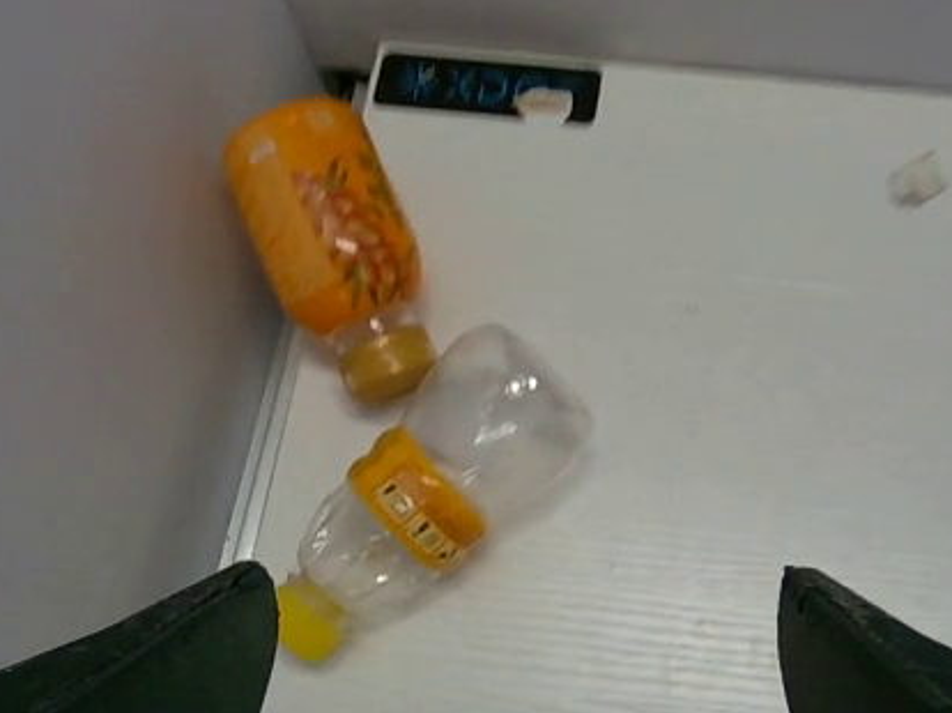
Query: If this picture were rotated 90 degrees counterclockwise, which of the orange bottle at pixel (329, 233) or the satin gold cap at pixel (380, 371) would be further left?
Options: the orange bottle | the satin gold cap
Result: the orange bottle
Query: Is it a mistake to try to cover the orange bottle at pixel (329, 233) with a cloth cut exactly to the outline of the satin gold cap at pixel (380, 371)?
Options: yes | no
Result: yes
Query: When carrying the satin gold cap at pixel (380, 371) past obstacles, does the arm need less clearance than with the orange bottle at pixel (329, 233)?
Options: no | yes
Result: yes
